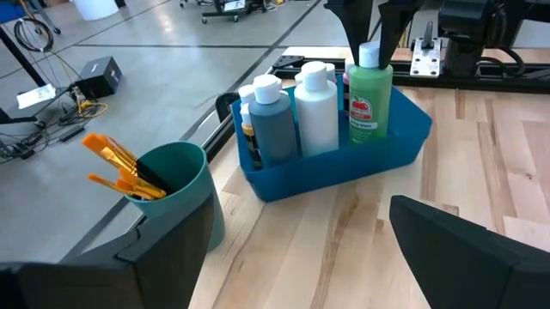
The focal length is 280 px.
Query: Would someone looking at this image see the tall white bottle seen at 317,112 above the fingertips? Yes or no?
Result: Yes.
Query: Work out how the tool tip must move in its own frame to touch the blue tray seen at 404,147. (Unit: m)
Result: Move the gripper 0.154 m right, 0.055 m down and 0.247 m forward.
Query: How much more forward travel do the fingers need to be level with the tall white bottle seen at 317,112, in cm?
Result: Estimated 21.5 cm.
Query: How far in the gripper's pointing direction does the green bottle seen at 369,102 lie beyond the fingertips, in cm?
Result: Close to 23.3 cm.
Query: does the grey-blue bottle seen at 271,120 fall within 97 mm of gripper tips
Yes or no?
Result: No
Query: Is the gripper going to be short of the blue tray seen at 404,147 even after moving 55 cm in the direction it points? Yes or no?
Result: No
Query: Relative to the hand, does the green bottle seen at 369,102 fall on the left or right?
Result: I'd say right.
